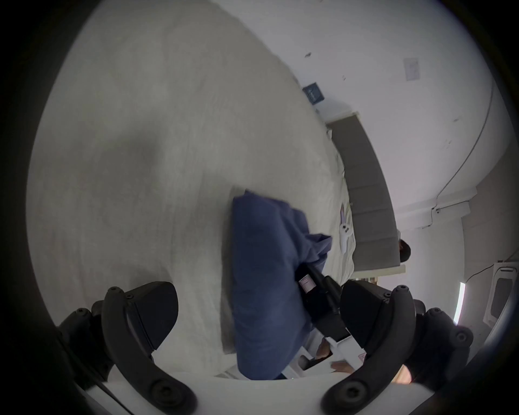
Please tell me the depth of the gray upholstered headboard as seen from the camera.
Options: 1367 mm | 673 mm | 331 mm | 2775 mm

673 mm

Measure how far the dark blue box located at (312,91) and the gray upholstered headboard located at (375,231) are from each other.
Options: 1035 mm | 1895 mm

1035 mm

